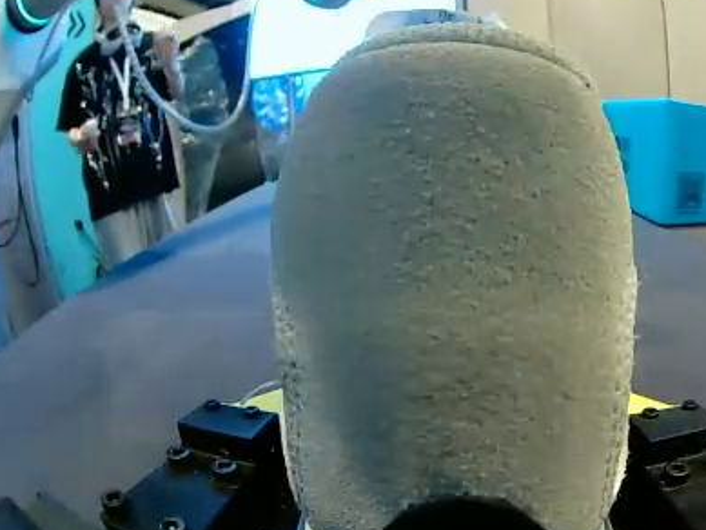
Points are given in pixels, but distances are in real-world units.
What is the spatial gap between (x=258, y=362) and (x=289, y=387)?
0.480 feet

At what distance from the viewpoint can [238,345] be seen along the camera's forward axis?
0.735 feet

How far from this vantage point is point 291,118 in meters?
2.063

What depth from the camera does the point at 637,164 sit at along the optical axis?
0.342 meters

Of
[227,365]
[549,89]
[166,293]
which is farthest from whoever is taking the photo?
[166,293]

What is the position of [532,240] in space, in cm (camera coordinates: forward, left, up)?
(5.3, -2.7, 0.4)

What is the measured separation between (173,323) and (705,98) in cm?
276.4

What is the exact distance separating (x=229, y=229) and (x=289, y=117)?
1.750 metres

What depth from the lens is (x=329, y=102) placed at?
6.5cm

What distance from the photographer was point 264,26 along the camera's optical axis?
163.6 cm

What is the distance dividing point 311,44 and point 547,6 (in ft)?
4.660

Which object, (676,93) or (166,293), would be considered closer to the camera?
(166,293)

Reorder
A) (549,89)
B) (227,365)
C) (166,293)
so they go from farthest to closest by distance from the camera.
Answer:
(166,293), (227,365), (549,89)

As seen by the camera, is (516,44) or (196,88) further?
(196,88)

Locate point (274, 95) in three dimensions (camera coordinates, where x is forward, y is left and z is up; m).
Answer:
(2.032, 0.494, 0.952)

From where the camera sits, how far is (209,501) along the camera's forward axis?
6.0cm

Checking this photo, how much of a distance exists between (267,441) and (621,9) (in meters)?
2.668

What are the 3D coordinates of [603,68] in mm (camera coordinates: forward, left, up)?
(1695, -1429, 1199)

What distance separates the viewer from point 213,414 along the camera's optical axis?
0.089m

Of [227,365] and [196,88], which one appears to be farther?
[196,88]

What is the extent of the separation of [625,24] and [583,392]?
2.613 metres

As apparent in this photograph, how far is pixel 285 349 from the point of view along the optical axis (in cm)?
6.8

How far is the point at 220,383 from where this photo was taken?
189 millimetres
